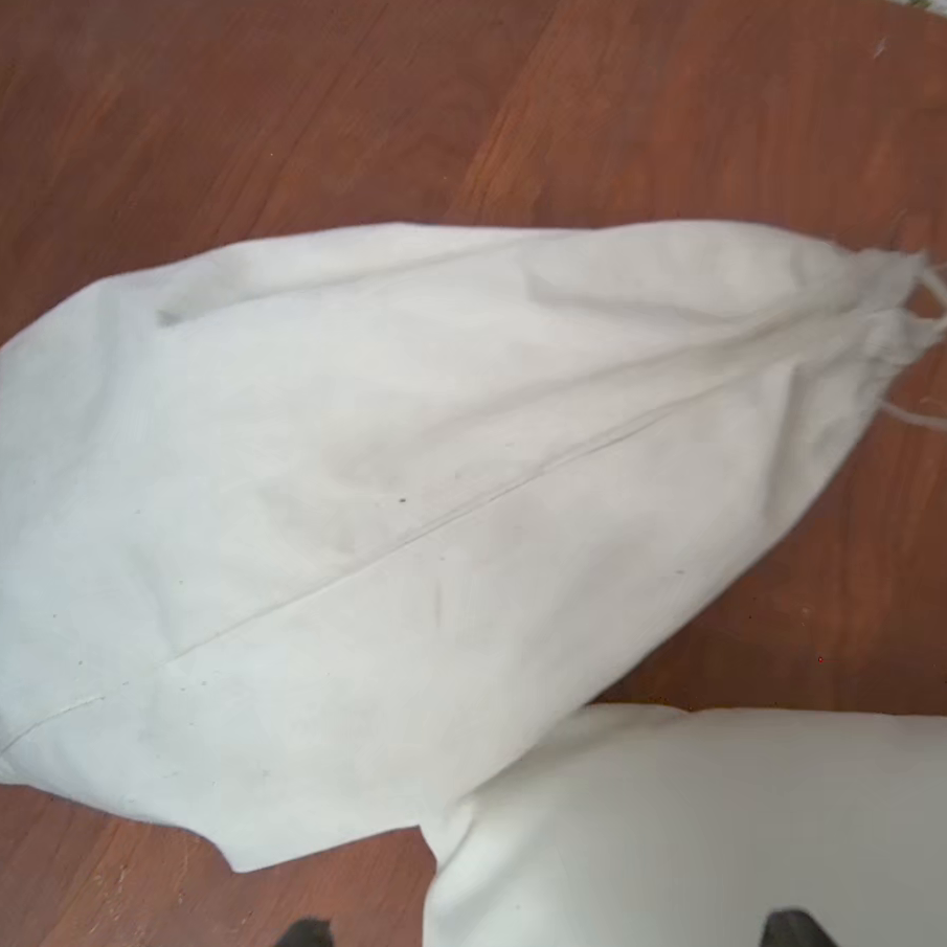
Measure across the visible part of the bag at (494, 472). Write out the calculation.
Physical size ≈ 13.9 cm
Edge pixels: (492, 229), (498, 770)
Size in pixels = √((498 - 492)² + (770 - 229)²) = 541 px
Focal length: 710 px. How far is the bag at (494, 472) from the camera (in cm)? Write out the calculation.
Distance from the camera = focal length × physical size / size in pixels = 710 × 13.9 / 541 = 18.2 cm
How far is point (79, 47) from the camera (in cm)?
34.6
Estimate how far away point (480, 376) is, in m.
0.185
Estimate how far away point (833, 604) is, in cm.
24.4
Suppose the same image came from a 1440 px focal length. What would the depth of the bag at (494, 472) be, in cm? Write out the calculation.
Distance from the camera = focal length × physical size / size in pixels = 1440 × 13.9 / 541 = 37.0 cm
